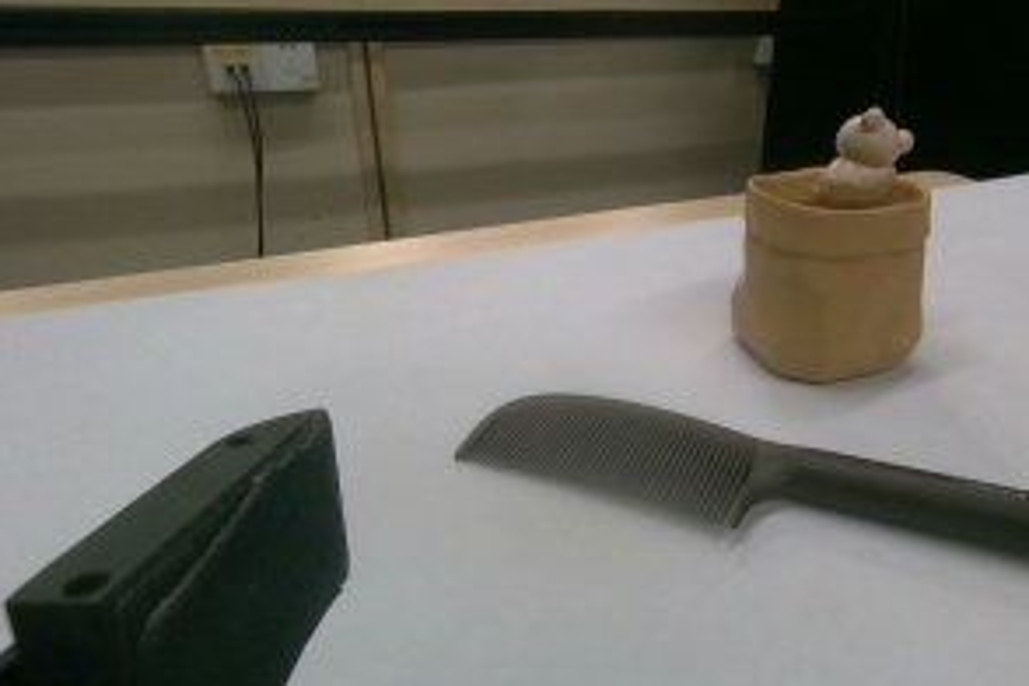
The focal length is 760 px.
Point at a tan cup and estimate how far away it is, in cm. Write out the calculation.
Pixel: (824, 306)
Opposite edges: (746, 268), (920, 285)
Size in the image = √((920 - 746)² + (285 - 268)²) = 175 px
Actual size ≈ 7.4 cm
Depth = focal length · actual size / size in the image = 760 · 7.4 / 175 = 32.1 cm
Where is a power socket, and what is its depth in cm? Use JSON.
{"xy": [278, 64], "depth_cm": 126.7}
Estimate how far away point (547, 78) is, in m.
1.556
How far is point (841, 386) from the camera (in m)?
0.332
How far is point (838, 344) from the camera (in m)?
0.320
